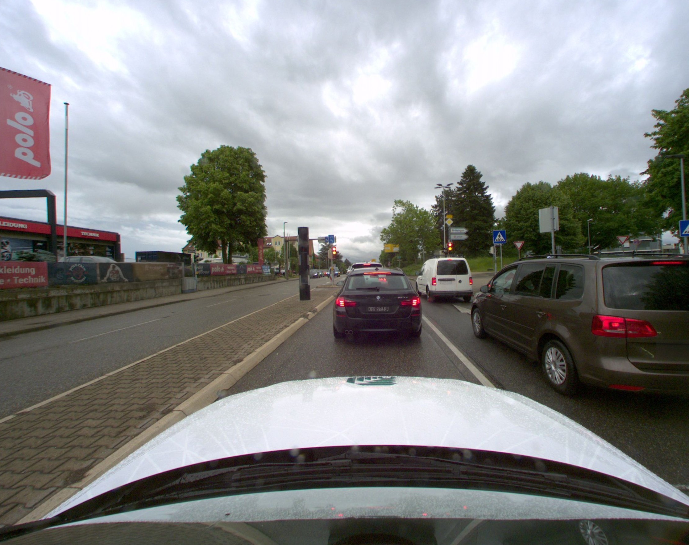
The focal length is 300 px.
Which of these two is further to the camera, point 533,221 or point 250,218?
point 533,221

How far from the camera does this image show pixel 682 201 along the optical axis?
19.7 meters

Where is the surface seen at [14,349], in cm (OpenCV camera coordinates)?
(-712, 164, 715)

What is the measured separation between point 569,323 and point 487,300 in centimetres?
237

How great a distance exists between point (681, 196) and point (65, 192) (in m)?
40.8

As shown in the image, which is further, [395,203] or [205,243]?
[395,203]

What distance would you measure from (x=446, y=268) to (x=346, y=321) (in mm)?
7166

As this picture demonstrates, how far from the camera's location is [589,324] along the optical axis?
2.88 metres

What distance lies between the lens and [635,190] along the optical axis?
2128 inches

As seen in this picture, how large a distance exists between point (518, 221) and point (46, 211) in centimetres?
6676

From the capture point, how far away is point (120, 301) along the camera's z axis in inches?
632

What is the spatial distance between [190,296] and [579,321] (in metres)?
20.7

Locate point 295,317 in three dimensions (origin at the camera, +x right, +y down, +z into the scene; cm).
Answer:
(-130, 119, 840)

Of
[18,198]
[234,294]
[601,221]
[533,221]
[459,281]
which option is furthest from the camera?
[601,221]

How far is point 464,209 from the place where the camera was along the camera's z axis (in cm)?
6026

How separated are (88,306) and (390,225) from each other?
4640 centimetres

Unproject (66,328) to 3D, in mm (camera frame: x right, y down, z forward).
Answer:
(-8553, 1682, 10058)

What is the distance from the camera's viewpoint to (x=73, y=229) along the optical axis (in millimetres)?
31836

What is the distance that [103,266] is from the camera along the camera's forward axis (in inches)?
608

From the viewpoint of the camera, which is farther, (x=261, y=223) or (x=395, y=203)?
(x=395, y=203)

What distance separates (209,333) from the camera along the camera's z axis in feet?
21.8

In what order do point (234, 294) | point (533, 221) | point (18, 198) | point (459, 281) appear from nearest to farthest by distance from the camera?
point (459, 281) < point (234, 294) < point (18, 198) < point (533, 221)

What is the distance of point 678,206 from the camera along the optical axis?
2115 centimetres
